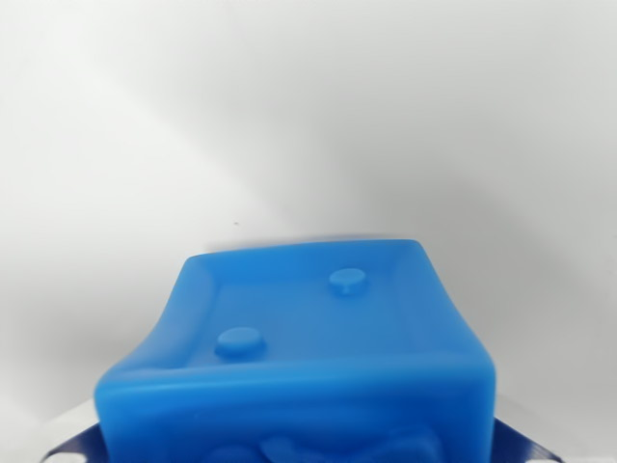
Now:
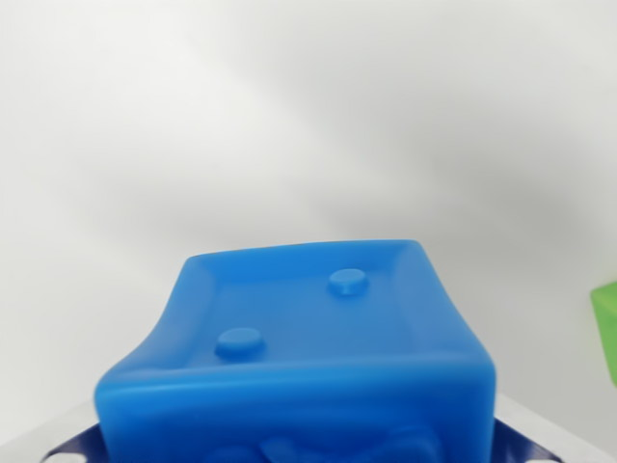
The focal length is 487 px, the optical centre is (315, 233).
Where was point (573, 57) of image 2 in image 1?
out of view
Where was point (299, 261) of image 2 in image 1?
moved
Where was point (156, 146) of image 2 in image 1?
[140, 176]
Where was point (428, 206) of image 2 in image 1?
[589, 335]
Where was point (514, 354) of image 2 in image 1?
out of view
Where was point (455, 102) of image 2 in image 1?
out of view
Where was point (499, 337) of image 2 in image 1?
out of view
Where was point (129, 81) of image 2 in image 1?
[104, 54]
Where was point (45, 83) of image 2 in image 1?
out of view
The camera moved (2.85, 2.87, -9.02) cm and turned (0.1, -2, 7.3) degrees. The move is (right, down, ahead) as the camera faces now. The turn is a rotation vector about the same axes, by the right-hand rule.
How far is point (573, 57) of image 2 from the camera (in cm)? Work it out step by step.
Same point in image 1: out of view, so can't triangulate
Depth by eye ~ 19.8 cm
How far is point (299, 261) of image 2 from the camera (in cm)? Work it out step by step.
Same point in image 1: it moved, so can't triangulate
Depth by eye ~ 10.4 cm
